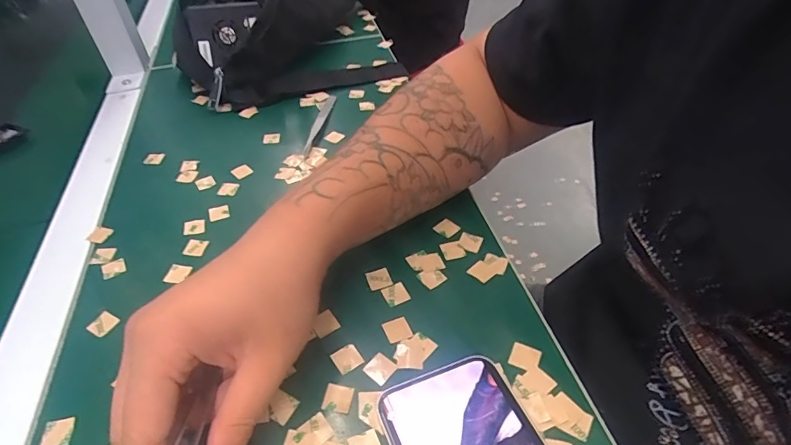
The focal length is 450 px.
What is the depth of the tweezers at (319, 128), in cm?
44.3
